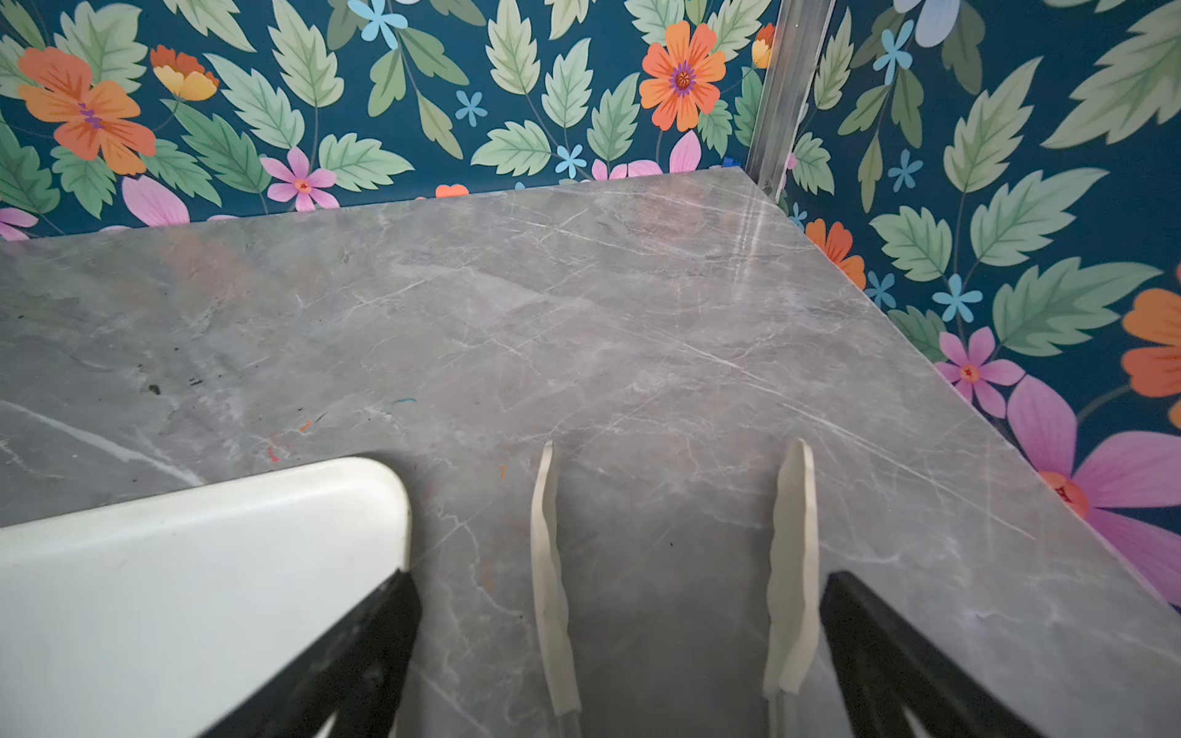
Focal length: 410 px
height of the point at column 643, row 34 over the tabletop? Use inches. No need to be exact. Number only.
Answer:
4
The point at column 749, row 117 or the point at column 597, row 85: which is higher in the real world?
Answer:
point at column 597, row 85
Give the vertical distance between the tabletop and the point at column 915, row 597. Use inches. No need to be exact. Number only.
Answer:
0
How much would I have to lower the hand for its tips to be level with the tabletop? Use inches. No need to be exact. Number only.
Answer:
3
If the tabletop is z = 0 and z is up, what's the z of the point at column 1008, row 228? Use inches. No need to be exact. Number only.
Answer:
2
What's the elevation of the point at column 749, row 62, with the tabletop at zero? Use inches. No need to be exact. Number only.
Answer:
3
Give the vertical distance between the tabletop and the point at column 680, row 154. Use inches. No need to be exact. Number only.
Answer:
0
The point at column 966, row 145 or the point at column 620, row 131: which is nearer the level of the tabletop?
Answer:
point at column 620, row 131
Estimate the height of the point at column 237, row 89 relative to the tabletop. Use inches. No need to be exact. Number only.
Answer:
3
